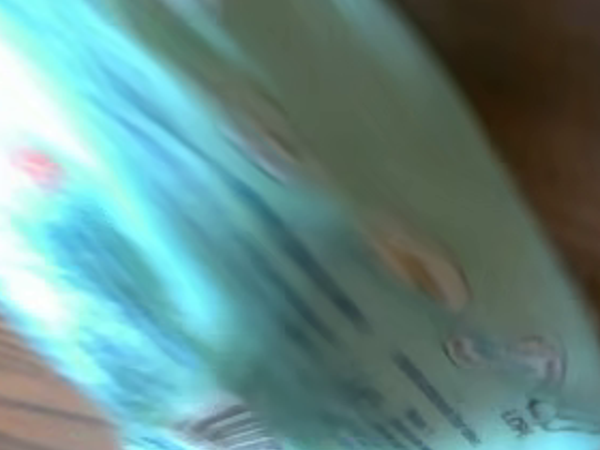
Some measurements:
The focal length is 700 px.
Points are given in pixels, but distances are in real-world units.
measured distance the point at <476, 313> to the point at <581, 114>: 3 centimetres
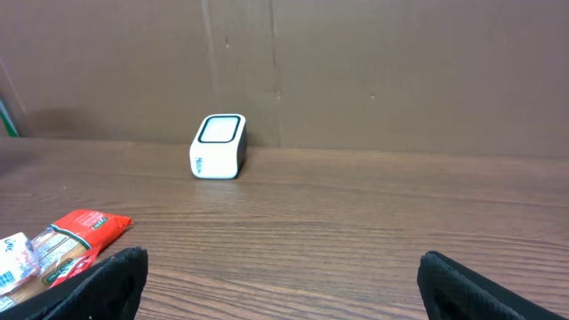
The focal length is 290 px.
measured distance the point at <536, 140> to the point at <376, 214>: 38 centimetres
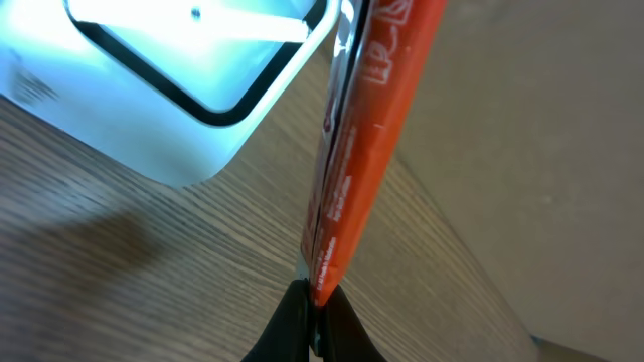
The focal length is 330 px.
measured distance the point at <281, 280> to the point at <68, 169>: 14 centimetres
